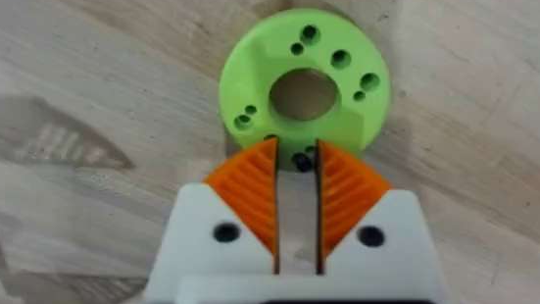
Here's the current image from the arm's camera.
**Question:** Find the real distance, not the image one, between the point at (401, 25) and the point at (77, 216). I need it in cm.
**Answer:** 23.7 centimeters

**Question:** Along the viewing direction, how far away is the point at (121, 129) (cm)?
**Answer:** 21.9 centimeters

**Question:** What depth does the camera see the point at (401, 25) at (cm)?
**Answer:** 18.1 centimeters

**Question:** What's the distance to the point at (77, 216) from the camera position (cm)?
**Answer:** 25.2 centimeters

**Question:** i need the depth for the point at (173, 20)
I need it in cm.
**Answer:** 18.6 centimeters

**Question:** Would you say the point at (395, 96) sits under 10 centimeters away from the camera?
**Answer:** no

